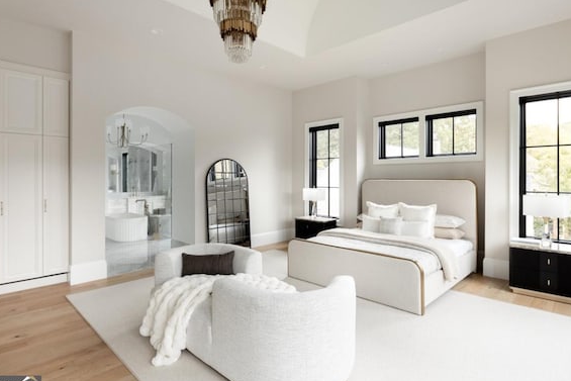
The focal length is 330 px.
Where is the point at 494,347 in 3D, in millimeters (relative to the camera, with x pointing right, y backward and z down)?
(1607, -2471, 1200)

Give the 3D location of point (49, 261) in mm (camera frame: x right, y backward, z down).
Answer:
(-2854, -4124, 852)

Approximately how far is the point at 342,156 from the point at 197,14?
3.30 meters

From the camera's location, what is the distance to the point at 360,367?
7.37 feet

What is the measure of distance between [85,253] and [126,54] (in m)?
2.71

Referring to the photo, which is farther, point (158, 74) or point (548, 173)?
point (158, 74)

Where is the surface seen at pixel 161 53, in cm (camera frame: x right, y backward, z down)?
(-181, -481, -201)

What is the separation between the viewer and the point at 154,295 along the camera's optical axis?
2.64 m

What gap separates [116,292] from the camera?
3.83 metres

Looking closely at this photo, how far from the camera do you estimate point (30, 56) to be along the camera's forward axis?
395 cm

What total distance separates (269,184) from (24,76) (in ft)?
12.9

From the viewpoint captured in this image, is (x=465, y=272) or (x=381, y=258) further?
(x=465, y=272)

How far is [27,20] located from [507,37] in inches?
226

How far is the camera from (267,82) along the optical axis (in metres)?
6.19

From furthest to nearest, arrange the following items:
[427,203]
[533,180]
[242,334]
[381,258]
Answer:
[427,203]
[533,180]
[381,258]
[242,334]

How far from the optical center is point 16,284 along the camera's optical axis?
13.0ft

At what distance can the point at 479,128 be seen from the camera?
4494mm

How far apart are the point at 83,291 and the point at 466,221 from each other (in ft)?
16.0

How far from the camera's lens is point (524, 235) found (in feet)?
13.0

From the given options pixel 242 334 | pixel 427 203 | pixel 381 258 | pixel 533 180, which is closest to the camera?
pixel 242 334

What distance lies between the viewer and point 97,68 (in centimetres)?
431

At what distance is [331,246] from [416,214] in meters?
1.35
